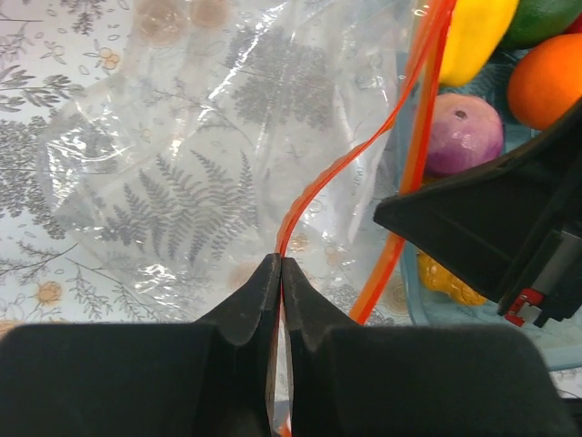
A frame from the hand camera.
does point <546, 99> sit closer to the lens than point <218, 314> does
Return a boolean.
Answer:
false
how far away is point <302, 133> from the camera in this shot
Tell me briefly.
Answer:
31.7 centimeters.
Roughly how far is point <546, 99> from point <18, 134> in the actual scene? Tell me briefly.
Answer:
Around 42.6 centimeters, point to point.
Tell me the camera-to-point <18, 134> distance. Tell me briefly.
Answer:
29.1 centimeters.
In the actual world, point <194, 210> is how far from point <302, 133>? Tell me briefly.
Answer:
Somewhere around 11.7 centimeters.
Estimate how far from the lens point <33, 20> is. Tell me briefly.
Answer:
Somewhere near 28.4 centimeters.
